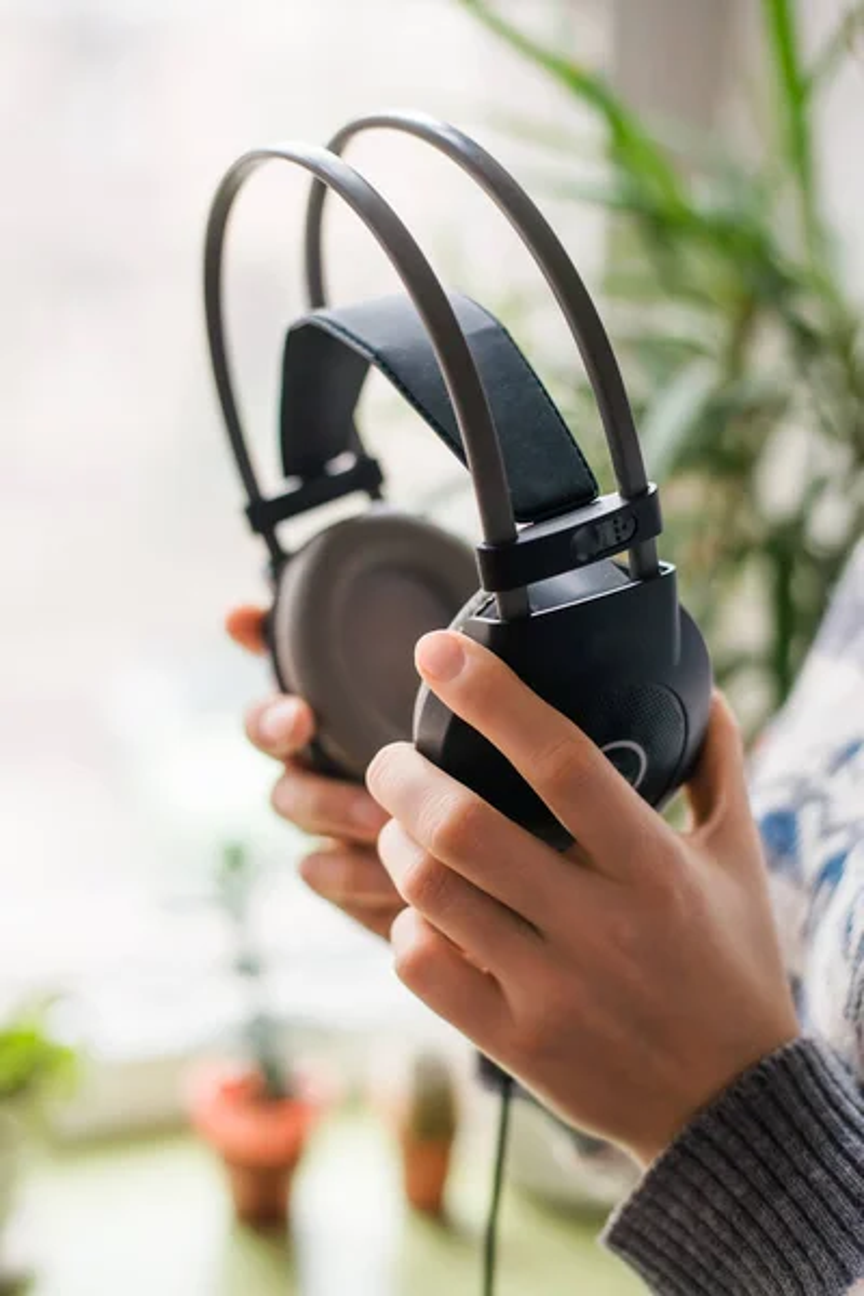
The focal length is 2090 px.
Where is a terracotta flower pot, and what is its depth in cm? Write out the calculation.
Position in the image: (253, 1139)
Edges: (223, 1070), (284, 1223)
Size in the image = sqrt((284 - 223)**2 + (1223 - 1070)**2) = 165 px
Real size ~ 8.5 cm
Distance = focal length * real size / size in the image = 2090 * 8.5 / 165 = 107.7 cm
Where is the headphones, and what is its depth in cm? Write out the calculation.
Position in the image: (523, 495)
Edges: (303, 145), (569, 839)
Size in the image = sqrt((569 - 303)**2 + (839 - 145)**2) = 743 px
Real size ~ 19.5 cm
Distance = focal length * real size / size in the image = 2090 * 19.5 / 743 = 54.9 cm
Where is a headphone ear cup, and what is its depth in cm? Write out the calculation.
Position in the image: (363, 627)
Edges: (320, 763), (402, 515)
Size in the image = sqrt((402 - 320)**2 + (763 - 515)**2) = 261 px
Real size ~ 8.6 cm
Distance = focal length * real size / size in the image = 2090 * 8.6 / 261 = 68.9 cm
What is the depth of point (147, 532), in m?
1.214
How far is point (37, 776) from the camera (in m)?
1.251
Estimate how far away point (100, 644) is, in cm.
122.8
